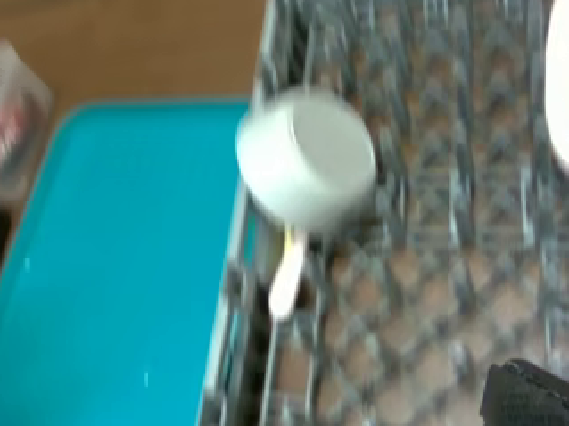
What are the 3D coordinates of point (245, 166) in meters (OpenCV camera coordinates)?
(-0.031, -0.036, 0.445)

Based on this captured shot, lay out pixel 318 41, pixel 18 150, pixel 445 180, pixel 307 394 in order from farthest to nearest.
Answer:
pixel 18 150
pixel 318 41
pixel 445 180
pixel 307 394

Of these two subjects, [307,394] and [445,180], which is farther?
[445,180]

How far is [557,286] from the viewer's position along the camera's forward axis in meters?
0.450

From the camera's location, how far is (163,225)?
0.599 metres

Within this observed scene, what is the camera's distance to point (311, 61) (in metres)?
0.595

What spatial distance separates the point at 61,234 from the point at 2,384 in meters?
0.171

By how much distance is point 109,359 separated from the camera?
0.560 meters

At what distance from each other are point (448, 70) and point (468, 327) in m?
0.233

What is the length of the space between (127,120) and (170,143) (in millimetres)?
78

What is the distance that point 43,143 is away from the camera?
714 millimetres

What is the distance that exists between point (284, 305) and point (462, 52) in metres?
0.285

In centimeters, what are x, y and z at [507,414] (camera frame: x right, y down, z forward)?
(3.4, 3.1, 9.6)

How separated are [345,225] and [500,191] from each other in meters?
0.127

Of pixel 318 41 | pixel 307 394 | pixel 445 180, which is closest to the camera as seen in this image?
pixel 307 394

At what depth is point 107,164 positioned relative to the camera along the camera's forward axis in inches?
26.08

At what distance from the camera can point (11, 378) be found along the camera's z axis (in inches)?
23.23

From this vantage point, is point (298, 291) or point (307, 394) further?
point (298, 291)

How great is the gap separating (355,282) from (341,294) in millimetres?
16

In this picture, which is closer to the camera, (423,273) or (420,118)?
(423,273)

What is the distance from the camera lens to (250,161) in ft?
1.448

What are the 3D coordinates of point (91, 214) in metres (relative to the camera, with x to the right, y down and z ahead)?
(-0.219, 0.002, 0.638)

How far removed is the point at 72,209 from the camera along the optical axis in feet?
2.143
